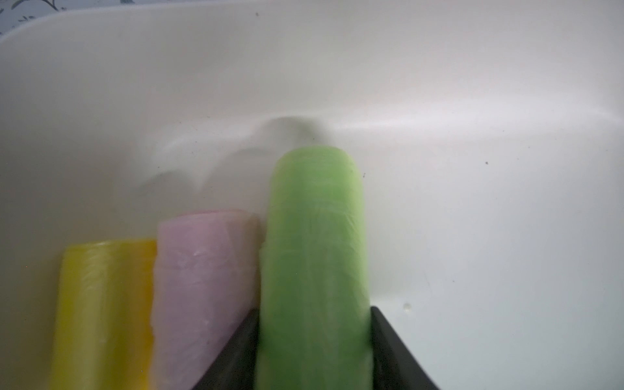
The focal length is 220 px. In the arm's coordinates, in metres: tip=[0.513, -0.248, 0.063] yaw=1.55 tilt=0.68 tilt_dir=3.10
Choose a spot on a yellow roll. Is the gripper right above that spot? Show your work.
Yellow roll: pixel (104, 304)
Where the gripper would land: (311, 318)
Gap right in the picture ~ -0.087 m
Gap up in the picture ~ 0.007 m
Picture right, in the arm's axes = (cos(yaw), sin(yaw)) = (cos(1.55), sin(1.55)) = (0.021, 1.000)
Picture up, in the arm's axes = (-sin(yaw), cos(yaw)) = (-1.000, 0.021)
Move = gap right * picture right + gap up * picture up = -0.087 * (0.021, 1.000) + 0.007 * (-1.000, 0.021) = (-0.009, -0.087) m
Target = tip + move = (0.513, -0.248) + (-0.009, -0.087) = (0.504, -0.335) m
Distance to move = sqrt((-0.009)**2 + (-0.087)**2) = 0.087 m
Lined up (within 0.02 m)? 0.087 >= 0.02, so no
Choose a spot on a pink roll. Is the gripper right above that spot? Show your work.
Pink roll: pixel (202, 270)
Where the gripper would land: (311, 318)
Gap right in the picture ~ -0.045 m
Gap up in the picture ~ 0.020 m
Picture right, in the arm's axes = (cos(yaw), sin(yaw)) = (cos(1.55), sin(1.55)) = (0.021, 1.000)
Picture up, in the arm's axes = (-sin(yaw), cos(yaw)) = (-1.000, 0.021)
Move = gap right * picture right + gap up * picture up = -0.045 * (0.021, 1.000) + 0.020 * (-1.000, 0.021) = (-0.021, -0.045) m
Target = tip + move = (0.513, -0.248) + (-0.021, -0.045) = (0.492, -0.293) m
Distance to move = sqrt((-0.021)**2 + (-0.045)**2) = 0.050 m
Lined up (within 0.02 m)? 0.050 >= 0.02, so no
